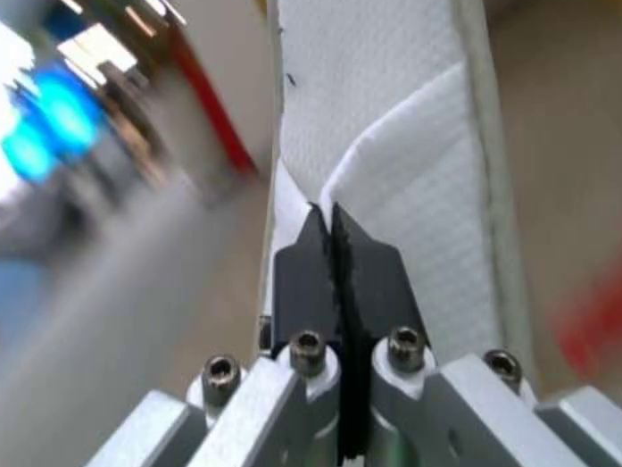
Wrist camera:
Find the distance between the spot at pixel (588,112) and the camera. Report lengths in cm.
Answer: 76.2
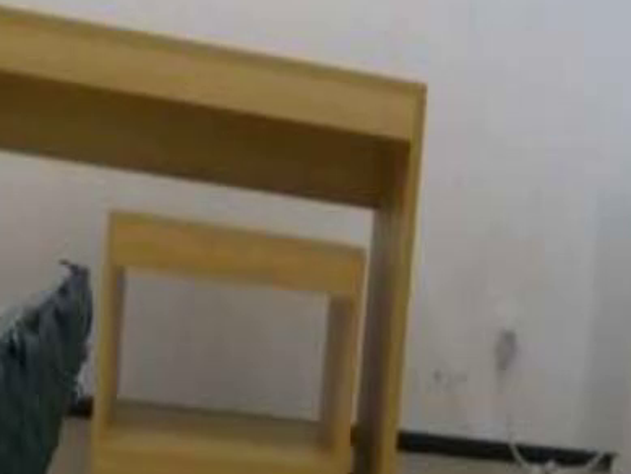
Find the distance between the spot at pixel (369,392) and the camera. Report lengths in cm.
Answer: 186.7
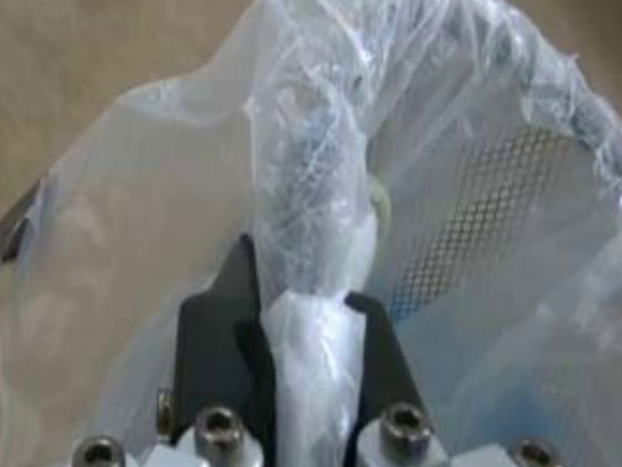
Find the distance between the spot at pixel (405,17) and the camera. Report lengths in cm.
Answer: 16.7
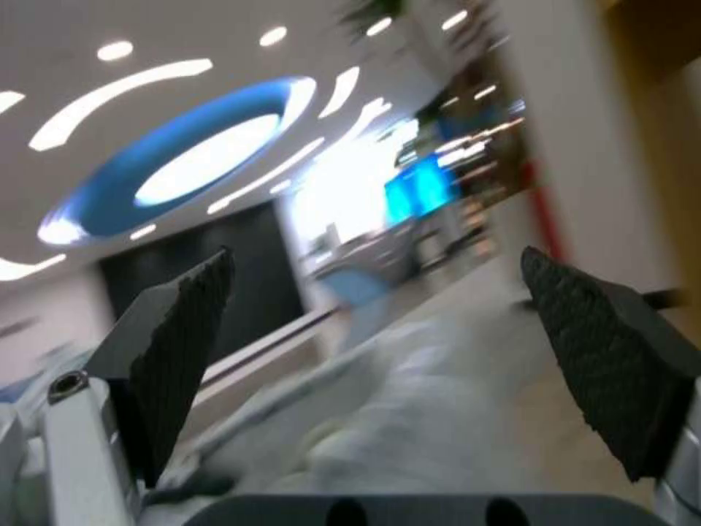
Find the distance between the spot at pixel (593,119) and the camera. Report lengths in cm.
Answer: 125.1
